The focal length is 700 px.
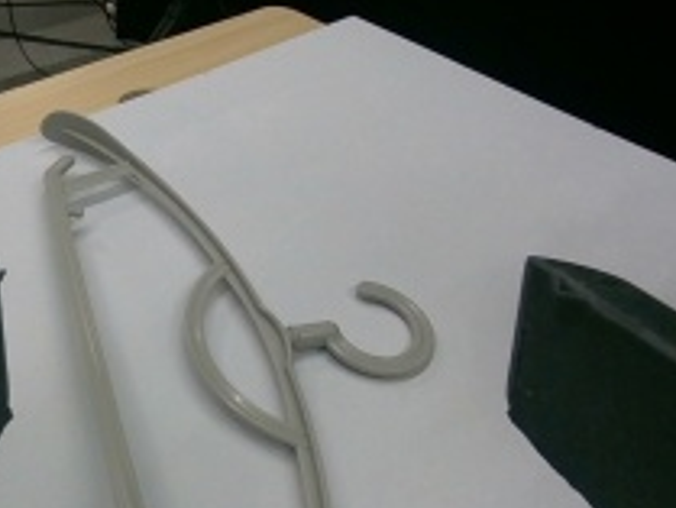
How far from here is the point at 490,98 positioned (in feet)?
2.06

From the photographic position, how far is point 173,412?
32.2 centimetres

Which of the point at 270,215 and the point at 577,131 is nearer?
the point at 270,215

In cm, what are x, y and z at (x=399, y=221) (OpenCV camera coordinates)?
(3.7, -2.1, 47.2)

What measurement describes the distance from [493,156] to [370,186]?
0.11 metres

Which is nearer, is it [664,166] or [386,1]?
[664,166]

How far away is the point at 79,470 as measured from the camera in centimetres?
28.9

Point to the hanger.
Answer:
[231,364]

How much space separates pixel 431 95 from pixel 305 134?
137 mm

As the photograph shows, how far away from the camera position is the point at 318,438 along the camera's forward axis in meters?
0.33

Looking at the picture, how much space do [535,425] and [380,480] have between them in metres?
0.24

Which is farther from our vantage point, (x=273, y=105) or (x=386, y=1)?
(x=386, y=1)

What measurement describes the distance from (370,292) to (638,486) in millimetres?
324

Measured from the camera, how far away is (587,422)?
9.2 centimetres

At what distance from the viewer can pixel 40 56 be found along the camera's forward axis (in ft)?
5.93

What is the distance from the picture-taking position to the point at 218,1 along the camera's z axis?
5.062ft

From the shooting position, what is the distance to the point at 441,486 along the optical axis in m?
0.33

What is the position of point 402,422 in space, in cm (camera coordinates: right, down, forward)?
(2.9, 8.1, 35.0)
